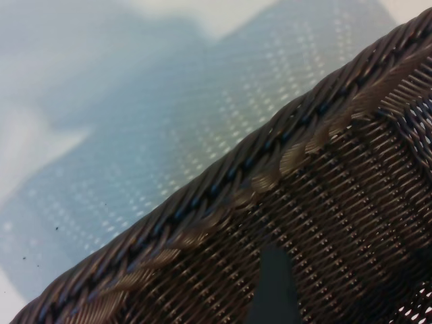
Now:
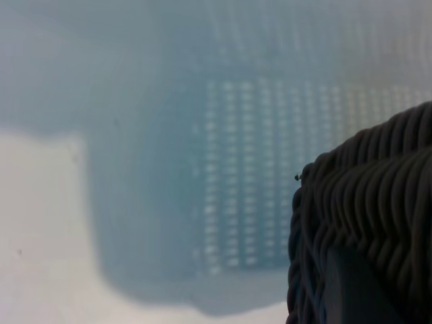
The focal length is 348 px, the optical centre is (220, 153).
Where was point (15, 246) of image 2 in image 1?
out of view
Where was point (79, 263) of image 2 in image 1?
out of view
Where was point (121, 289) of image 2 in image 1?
out of view
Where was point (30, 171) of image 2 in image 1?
out of view
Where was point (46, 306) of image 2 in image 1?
out of view
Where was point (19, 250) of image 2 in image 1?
out of view
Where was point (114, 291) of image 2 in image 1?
out of view
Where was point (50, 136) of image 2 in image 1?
out of view
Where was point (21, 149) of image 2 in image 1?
out of view
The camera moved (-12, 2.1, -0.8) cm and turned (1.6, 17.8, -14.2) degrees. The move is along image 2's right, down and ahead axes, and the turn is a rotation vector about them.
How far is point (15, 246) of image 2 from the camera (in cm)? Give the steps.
In image 1: out of view, so can't triangulate
Depth by eye ≈ 15.5 cm
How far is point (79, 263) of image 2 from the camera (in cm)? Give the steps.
In image 1: out of view, so can't triangulate
Depth by eye ≈ 16.8 cm
